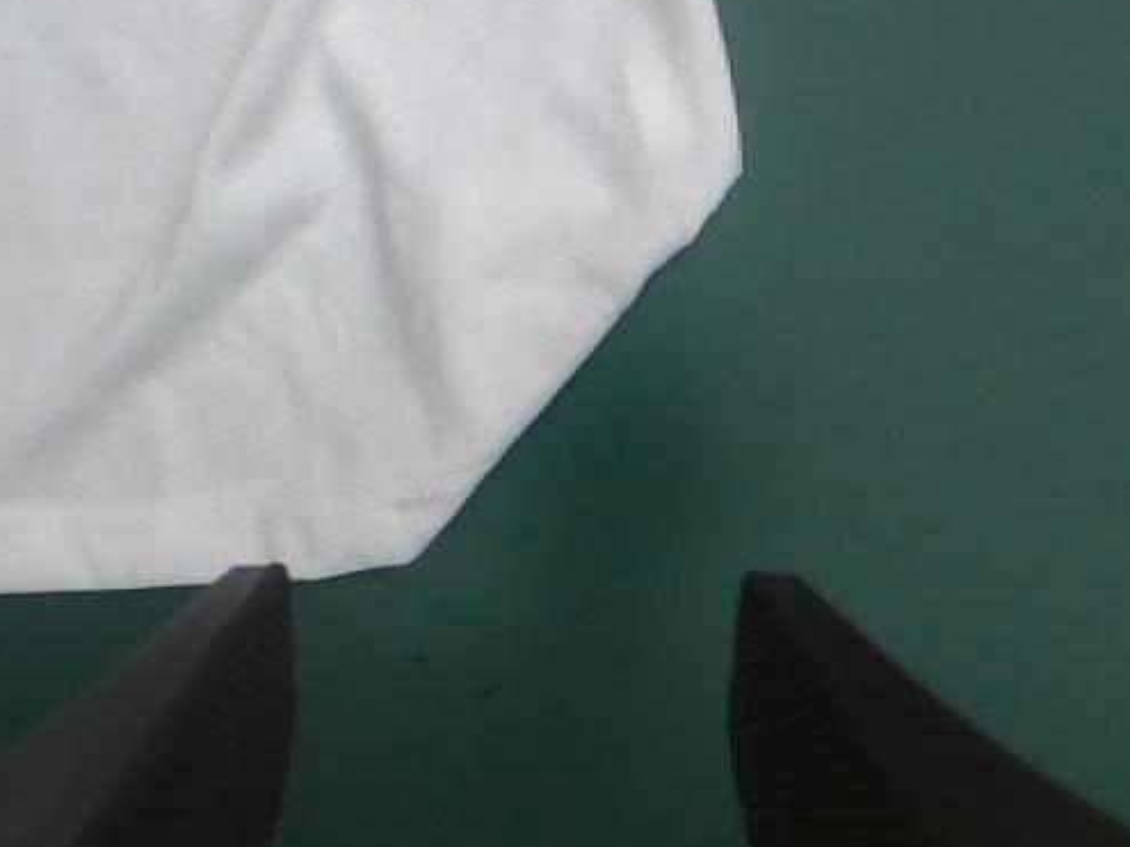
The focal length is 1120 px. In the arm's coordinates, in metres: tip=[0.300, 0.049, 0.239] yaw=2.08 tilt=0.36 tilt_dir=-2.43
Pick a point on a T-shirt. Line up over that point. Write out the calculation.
T-shirt: pixel (208, 202)
Going straight down, the gripper lands at: (548, 473)
Offset right in the picture ~ -0.088 m
Offset up in the picture ~ 0.066 m
Picture right, in the arm's axes = (cos(yaw), sin(yaw)) = (cos(2.08), sin(2.08)) = (-0.487, 0.873)
Picture up, in the arm's axes = (-sin(yaw), cos(yaw)) = (-0.873, -0.487)
Move = offset right * picture right + offset up * picture up = -0.088 * (-0.487, 0.873) + 0.066 * (-0.873, -0.487) = (-0.015, -0.109) m
Target = tip + move = (0.300, 0.049) + (-0.015, -0.109) = (0.285, -0.060) m
Length of the move = sqrt((-0.015)**2 + (-0.109)**2) = 0.110 m
Lined up already (within 0.02 m)? 0.110 >= 0.02, so no
